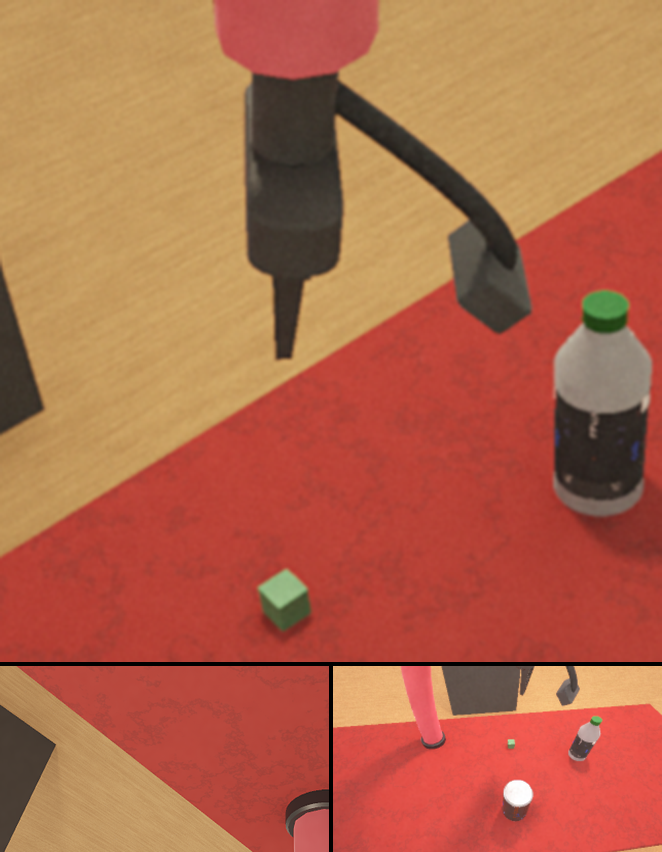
The point at x=10, y=787 has a depth from the camera of 1.54 m.
The z-distance from the camera to the point at x=251, y=845 is 0.54 m.
Of the point at x=0, y=797 and the point at x=50, y=806, the camera is closer to the point at x=0, y=797.
Measured point to point, the point at x=146, y=754 and the point at x=0, y=797 are 1.20 m apart.
